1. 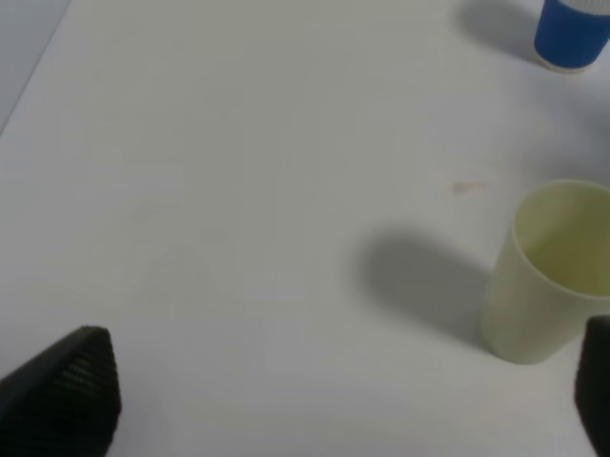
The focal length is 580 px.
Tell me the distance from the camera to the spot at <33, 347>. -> Estimated at 14.0 inches.
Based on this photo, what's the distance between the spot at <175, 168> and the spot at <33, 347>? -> 6.6 inches
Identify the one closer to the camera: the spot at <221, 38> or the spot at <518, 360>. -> The spot at <518, 360> sits closer.
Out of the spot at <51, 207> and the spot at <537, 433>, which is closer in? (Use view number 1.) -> The spot at <537, 433>.
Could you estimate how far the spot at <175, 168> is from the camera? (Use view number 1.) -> Roughly 17.9 inches from the viewpoint.
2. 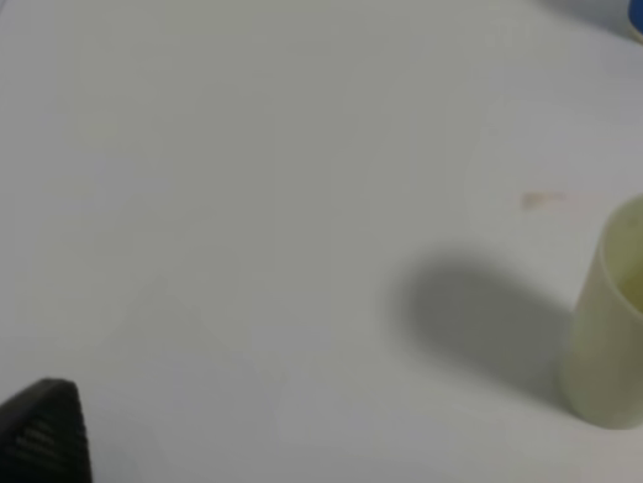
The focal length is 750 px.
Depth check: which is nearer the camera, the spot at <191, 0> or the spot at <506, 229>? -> The spot at <506, 229> sits closer.
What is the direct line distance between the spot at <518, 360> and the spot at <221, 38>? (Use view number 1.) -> They're about 15.9 inches apart.
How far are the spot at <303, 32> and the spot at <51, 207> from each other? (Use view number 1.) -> I get 11.7 inches.
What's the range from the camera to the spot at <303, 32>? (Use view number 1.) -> The spot at <303, 32> sits about 22.8 inches away.
